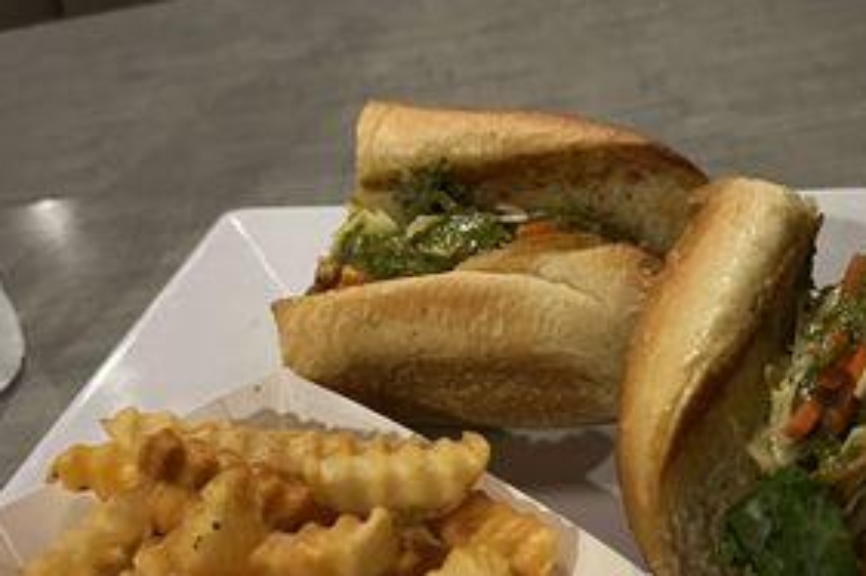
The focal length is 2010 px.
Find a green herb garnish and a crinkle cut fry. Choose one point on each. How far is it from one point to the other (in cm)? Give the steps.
Green herb garnish: at (796, 543), depth: about 39.4 cm
Crinkle cut fry: at (365, 466), depth: about 39.1 cm
Difference across the image: about 8.6 cm
Depth difference = 39.4 - 39.1 = 0.3 cm
Distance = sqrt(difference across the image^2 + depth difference^2) = sqrt(8.6^2 + 0.3^2) = 8.6 cm
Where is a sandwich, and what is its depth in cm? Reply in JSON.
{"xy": [793, 426], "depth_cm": 41.2}
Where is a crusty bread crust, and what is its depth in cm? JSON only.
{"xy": [713, 408], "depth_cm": 41.2}
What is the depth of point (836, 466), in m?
0.405
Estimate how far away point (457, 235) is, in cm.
49.3
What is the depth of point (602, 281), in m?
0.465
